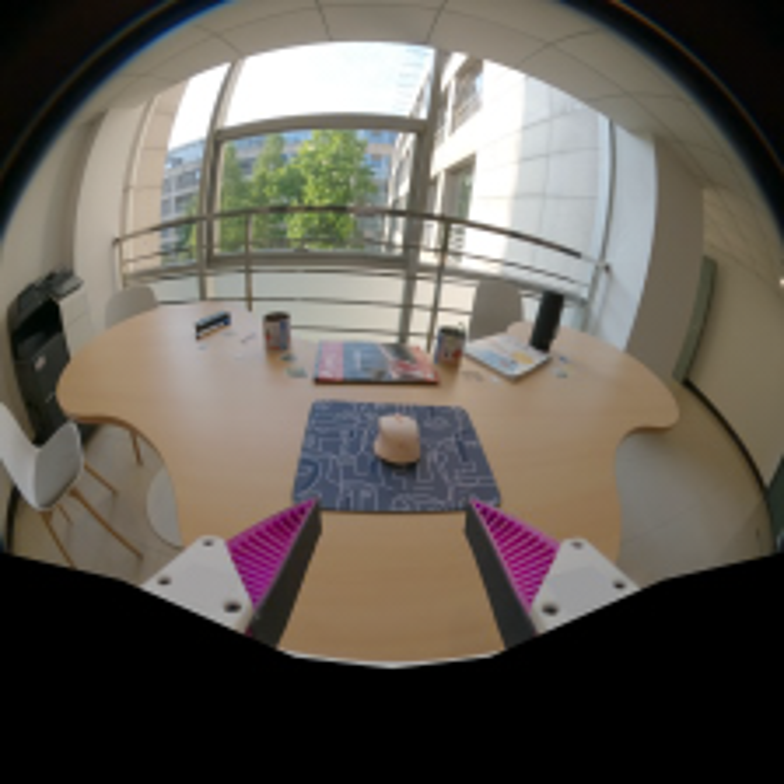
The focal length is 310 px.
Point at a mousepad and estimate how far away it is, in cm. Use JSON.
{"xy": [337, 467], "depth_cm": 44.5}
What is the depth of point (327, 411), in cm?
55.9
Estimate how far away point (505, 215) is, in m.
2.110
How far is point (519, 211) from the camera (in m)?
2.373
